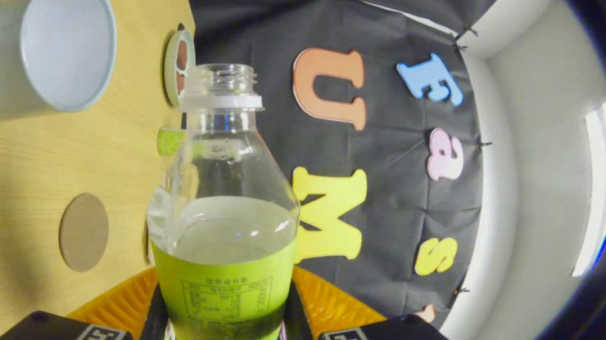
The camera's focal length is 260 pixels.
1. Check whether the distance from the camera to the spot at pixel (430, 121) exceeds 68 in.
No
2. Does the spot at pixel (215, 266) sit beyond the 2 in mark from the camera?
Yes
3. Checking: how far is the spot at pixel (215, 266) from the spot at pixel (180, 256)?
0.5 in
4. How far off is the spot at pixel (21, 258) from the spot at pixel (416, 305)?
53.7 in
5. Which one's further back, the spot at pixel (21, 258) or the spot at pixel (416, 305)?
The spot at pixel (416, 305)
